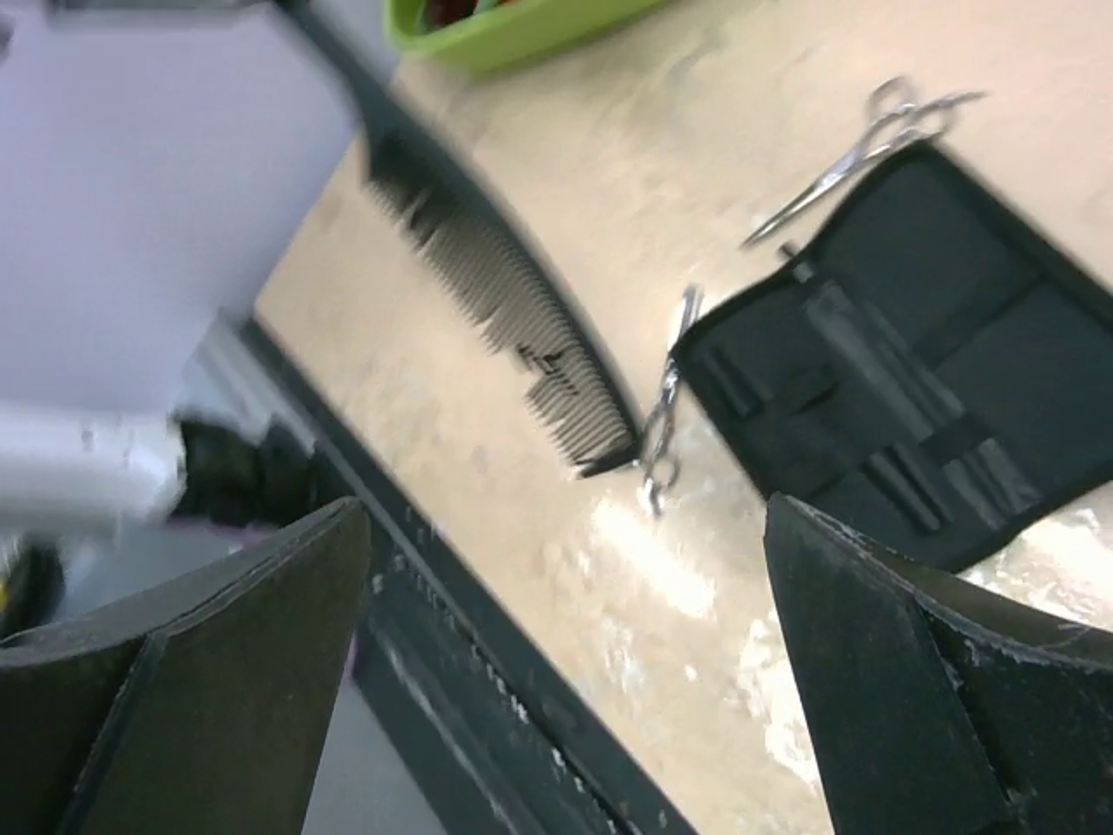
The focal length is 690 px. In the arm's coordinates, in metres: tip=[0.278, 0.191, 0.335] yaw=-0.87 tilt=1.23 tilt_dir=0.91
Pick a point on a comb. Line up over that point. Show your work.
Comb: at (480, 260)
Going straight down, the gripper lands at: (839, 591)
Error right in the picture ≈ -0.030 m
Error up in the picture ≈ 0.073 m
Picture right, in the arm's axes = (cos(yaw), sin(yaw)) = (cos(-0.87), sin(-0.87)) = (0.645, -0.764)
Picture up, in the arm's axes = (-sin(yaw), cos(yaw)) = (0.764, 0.645)
Move = error right * picture right + error up * picture up = -0.030 * (0.645, -0.764) + 0.073 * (0.764, 0.645) = (0.036, 0.070) m
New position = tip + move = (0.278, 0.191) + (0.036, 0.070) = (0.314, 0.261) m
Length of the move = sqrt(0.036^2 + 0.070^2) = 0.079 m
Lined up to begin with (within 0.02 m)? 0.079 >= 0.02, so no
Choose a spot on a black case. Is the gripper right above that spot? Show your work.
Black case: at (910, 381)
Going straight down, the gripper lands at: (839, 591)
Error right in the picture ≈ 0.055 m
Error up in the picture ≈ 0.118 m
Picture right, in the arm's axes = (cos(yaw), sin(yaw)) = (cos(-0.87), sin(-0.87)) = (0.645, -0.764)
Picture up, in the arm's axes = (-sin(yaw), cos(yaw)) = (0.764, 0.645)
Move = error right * picture right + error up * picture up = 0.055 * (0.645, -0.764) + 0.118 * (0.764, 0.645) = (0.126, 0.034) m
New position = tip + move = (0.278, 0.191) + (0.126, 0.034) = (0.404, 0.225) m
Length of the move = sqrt(0.126^2 + 0.034^2) = 0.131 m
Lined up (within 0.02 m)? 0.131 >= 0.02, so no
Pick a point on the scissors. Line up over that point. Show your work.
Scissors: at (898, 117)
Going straight down, the gripper lands at: (839, 591)
Error right in the picture ≈ 0.074 m
Error up in the picture ≈ 0.304 m
Picture right, in the arm's axes = (cos(yaw), sin(yaw)) = (cos(-0.87), sin(-0.87)) = (0.645, -0.764)
Picture up, in the arm's axes = (-sin(yaw), cos(yaw)) = (0.764, 0.645)
Move = error right * picture right + error up * picture up = 0.074 * (0.645, -0.764) + 0.304 * (0.764, 0.645) = (0.280, 0.140) m
New position = tip + move = (0.278, 0.191) + (0.280, 0.140) = (0.558, 0.331) m
Length of the move = sqrt(0.280^2 + 0.140^2) = 0.313 m
Lined up to begin with (within 0.02 m)? 0.313 >= 0.02, so no
